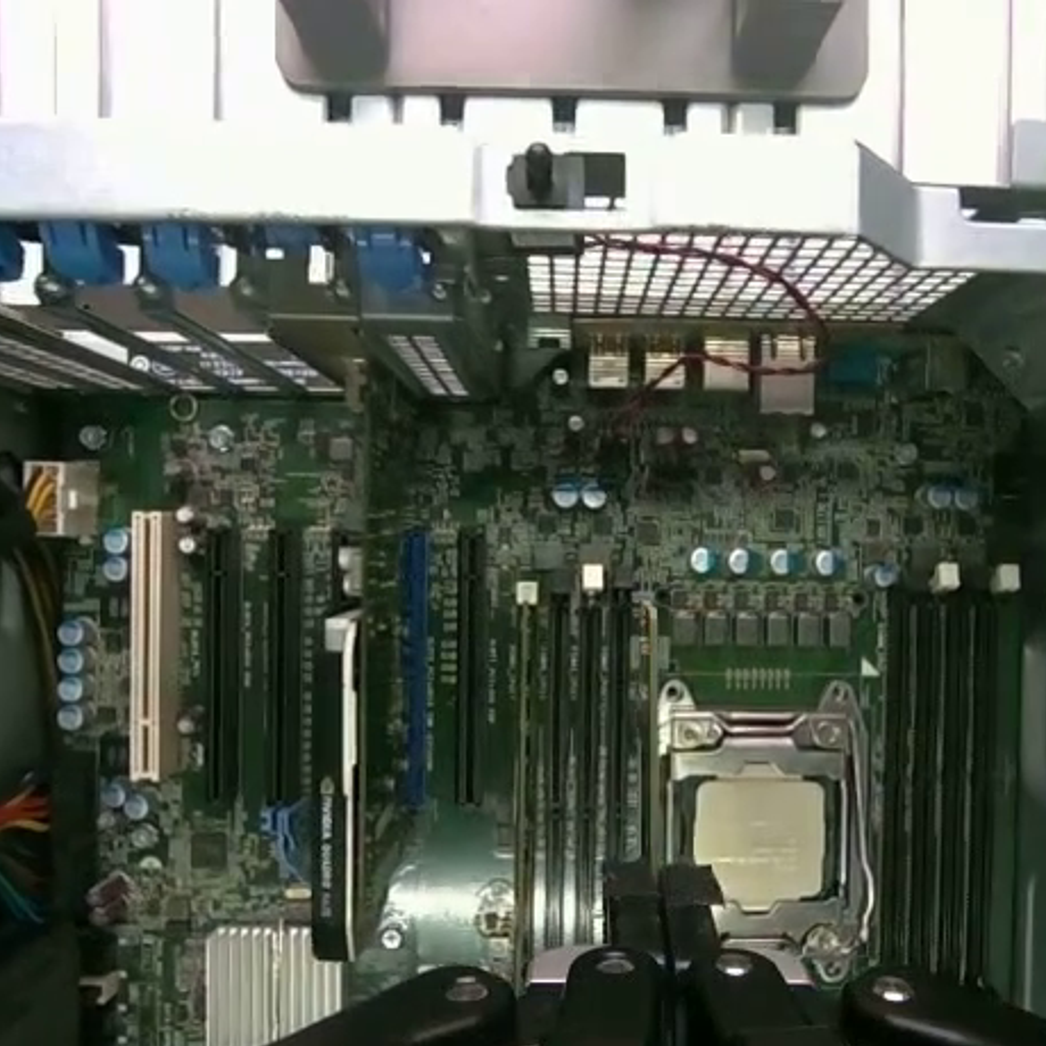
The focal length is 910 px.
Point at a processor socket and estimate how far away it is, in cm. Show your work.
Pixel: (767, 835)
Edges: (668, 826), (863, 813)
Apparent span = √((863 − 668)² + (826 − 813)²) = 195 px
Actual span ≈ 6.7 cm
Distance from the camera = focal length × actual span / apparent span = 910 × 6.7 / 195 = 31.3 cm
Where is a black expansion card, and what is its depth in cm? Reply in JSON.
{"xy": [335, 797], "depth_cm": 23.1}
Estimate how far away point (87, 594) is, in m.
0.29
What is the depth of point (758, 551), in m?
0.30
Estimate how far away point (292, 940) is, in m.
0.29
